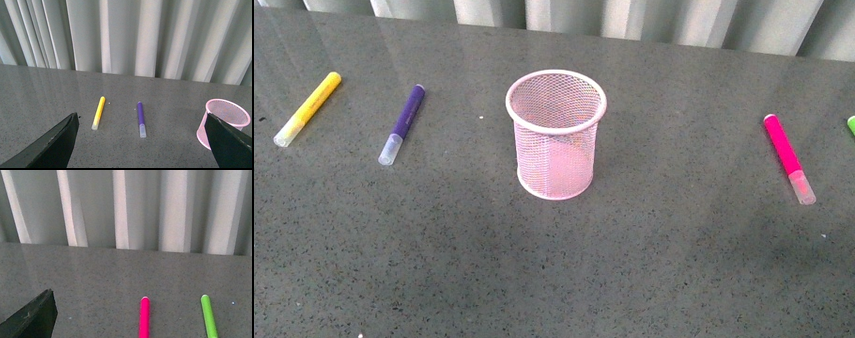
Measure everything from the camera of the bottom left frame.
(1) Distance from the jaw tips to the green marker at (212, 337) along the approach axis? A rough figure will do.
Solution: 20 cm more.
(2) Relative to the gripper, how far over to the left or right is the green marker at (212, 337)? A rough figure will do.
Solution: Around 11 cm right.
